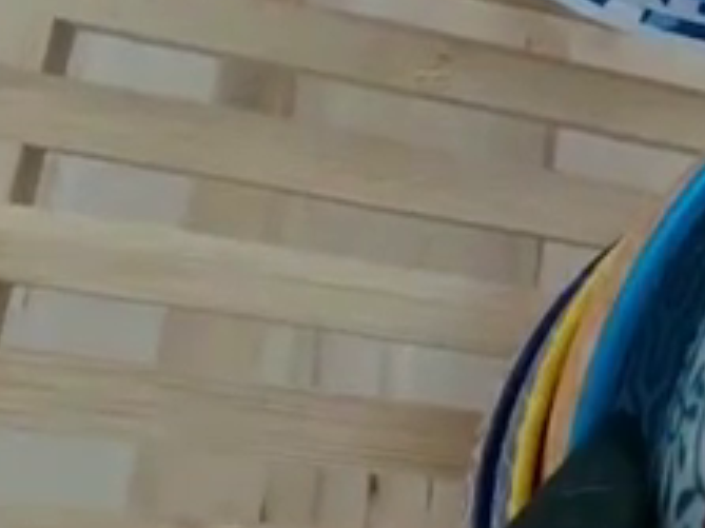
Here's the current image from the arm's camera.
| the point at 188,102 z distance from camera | 22.2 cm |
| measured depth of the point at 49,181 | 21.7 cm |
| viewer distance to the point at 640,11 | 18.7 cm |
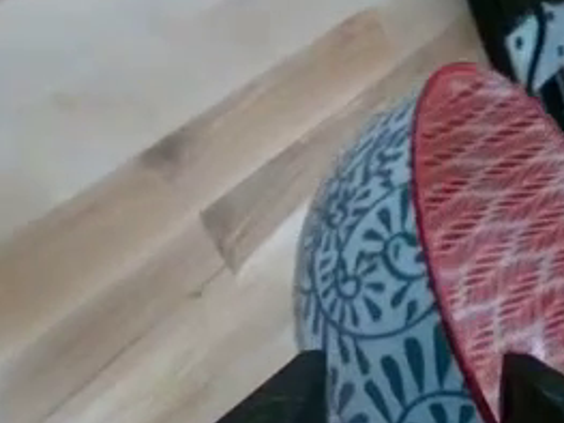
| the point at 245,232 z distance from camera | 37.6 cm |
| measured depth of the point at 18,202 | 31.0 cm |
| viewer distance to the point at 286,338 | 39.2 cm |
